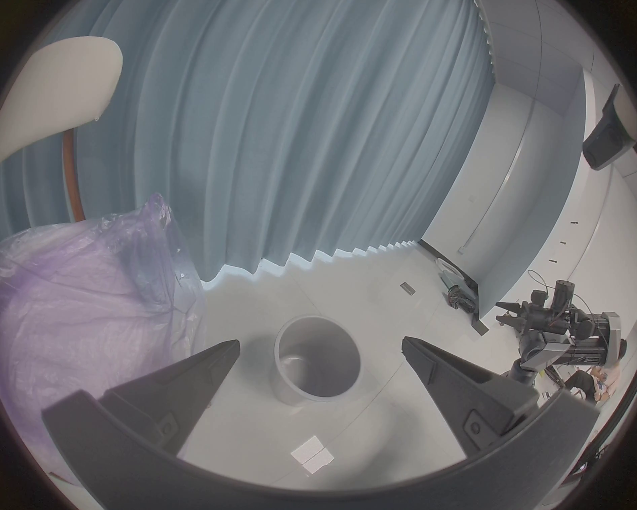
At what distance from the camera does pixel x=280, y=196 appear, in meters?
0.684 m
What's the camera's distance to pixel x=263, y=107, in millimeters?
415 mm
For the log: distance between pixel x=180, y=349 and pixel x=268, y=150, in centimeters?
56.0 cm
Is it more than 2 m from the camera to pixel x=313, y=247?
no
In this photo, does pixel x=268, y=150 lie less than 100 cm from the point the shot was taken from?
yes
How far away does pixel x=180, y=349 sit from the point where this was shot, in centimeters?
13.3 cm
